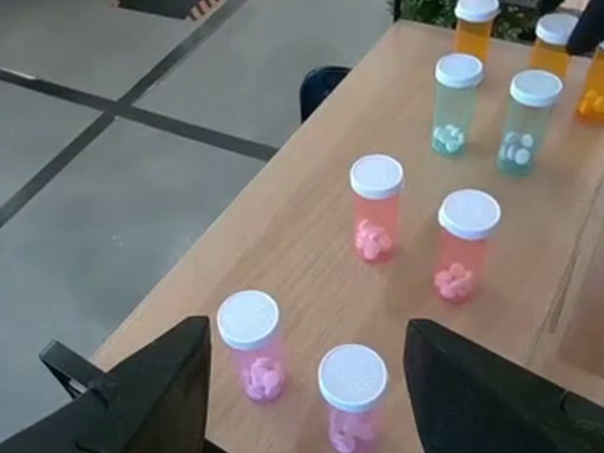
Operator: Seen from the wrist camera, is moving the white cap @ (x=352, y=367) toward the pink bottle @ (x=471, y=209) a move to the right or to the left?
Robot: Right.
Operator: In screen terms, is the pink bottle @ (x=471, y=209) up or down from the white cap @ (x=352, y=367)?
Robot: Up.
